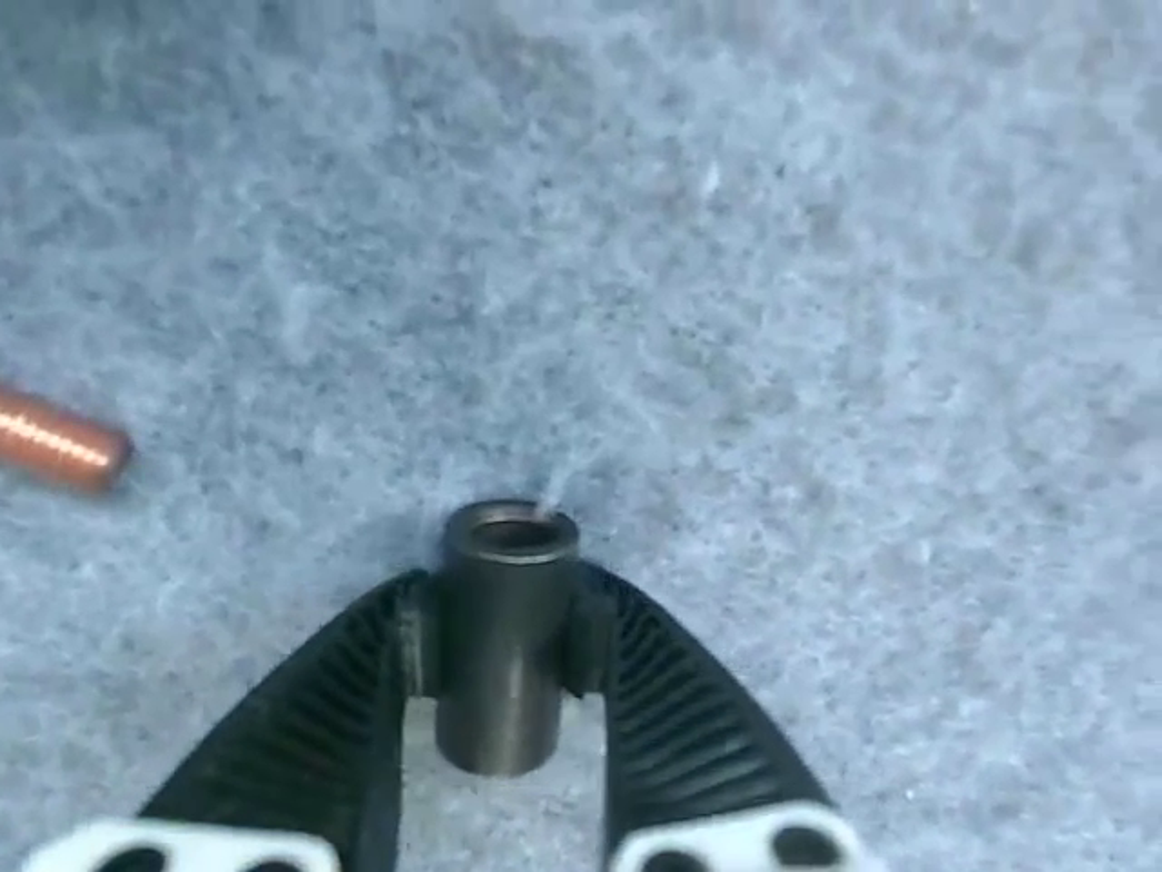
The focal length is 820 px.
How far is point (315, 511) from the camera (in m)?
0.128
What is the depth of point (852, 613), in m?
0.136
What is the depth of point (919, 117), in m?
0.110
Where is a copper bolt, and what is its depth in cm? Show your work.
Position in the image: (55, 442)
Edge pixels: (42, 478), (69, 410)
Apparent size = √((69 − 42)² + (478 − 410)²) = 73 px
Physical size ≈ 1.0 cm
Distance = focal length × physical size / apparent size = 820 × 1.0 / 73 = 11.2 cm
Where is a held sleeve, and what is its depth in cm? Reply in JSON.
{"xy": [505, 691], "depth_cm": 11.9}
